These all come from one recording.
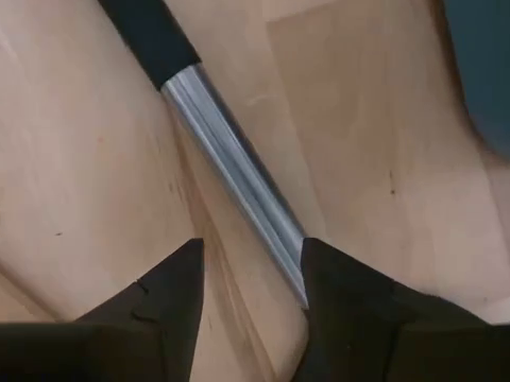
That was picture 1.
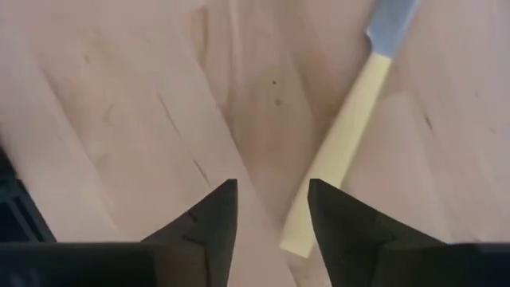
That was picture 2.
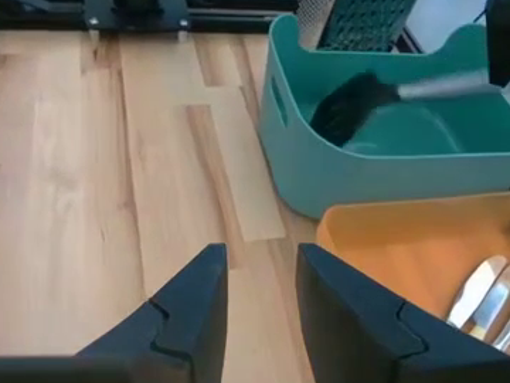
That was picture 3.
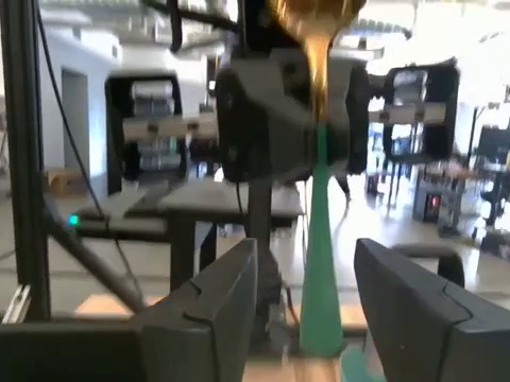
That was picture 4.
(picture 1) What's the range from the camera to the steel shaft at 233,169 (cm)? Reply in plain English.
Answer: 13.0 cm from the camera.
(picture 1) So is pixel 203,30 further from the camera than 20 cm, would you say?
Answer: nope
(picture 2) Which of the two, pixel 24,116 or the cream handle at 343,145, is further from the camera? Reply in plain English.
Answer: My answer is pixel 24,116.
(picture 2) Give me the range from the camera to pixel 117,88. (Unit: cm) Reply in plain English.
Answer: Depth: 15.0 cm.
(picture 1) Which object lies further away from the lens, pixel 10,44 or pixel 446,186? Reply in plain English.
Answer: My answer is pixel 446,186.
